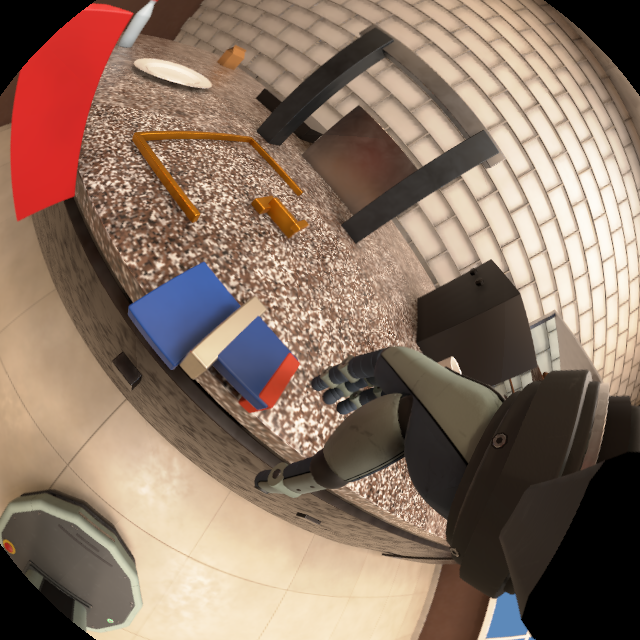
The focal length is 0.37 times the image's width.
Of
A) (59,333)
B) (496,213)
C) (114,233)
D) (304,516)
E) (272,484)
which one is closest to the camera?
(272,484)

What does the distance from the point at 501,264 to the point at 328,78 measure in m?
1.306

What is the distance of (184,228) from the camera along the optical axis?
21.5 centimetres

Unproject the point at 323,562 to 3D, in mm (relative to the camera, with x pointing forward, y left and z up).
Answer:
(859, -21, -1432)

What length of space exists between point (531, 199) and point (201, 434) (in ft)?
5.485

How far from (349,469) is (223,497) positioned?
1.102 m

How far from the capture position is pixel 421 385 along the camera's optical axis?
74mm

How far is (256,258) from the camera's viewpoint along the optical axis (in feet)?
0.920

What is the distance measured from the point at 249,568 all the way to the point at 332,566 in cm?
58.8

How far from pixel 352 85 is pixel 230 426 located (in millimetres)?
1563

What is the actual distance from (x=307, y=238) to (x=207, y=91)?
0.592m

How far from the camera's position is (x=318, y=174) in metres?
0.614

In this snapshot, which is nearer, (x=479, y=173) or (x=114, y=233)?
(x=114, y=233)

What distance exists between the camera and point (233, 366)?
6.03 inches

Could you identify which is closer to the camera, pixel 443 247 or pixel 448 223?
pixel 448 223

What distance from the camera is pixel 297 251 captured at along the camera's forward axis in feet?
1.158

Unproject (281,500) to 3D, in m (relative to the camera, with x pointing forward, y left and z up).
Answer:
(0.406, 0.084, -0.396)

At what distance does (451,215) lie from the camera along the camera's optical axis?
3.500ft

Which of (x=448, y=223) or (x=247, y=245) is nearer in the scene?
(x=247, y=245)

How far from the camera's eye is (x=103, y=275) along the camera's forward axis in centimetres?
19.1

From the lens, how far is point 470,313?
1.628 feet

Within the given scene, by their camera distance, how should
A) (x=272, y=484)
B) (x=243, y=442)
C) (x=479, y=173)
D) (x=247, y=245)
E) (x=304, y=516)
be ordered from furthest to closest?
(x=479, y=173) > (x=304, y=516) > (x=247, y=245) > (x=243, y=442) > (x=272, y=484)

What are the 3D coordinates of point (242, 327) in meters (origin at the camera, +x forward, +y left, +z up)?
(0.172, 0.059, -0.006)
